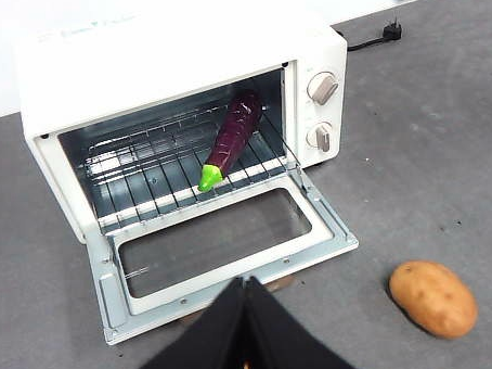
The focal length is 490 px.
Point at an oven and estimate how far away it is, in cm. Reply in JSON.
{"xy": [172, 47], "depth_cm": 57.1}
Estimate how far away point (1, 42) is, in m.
0.78
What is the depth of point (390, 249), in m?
0.60
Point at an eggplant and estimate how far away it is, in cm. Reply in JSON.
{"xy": [231, 132], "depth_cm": 61.1}
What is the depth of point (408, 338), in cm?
51.9
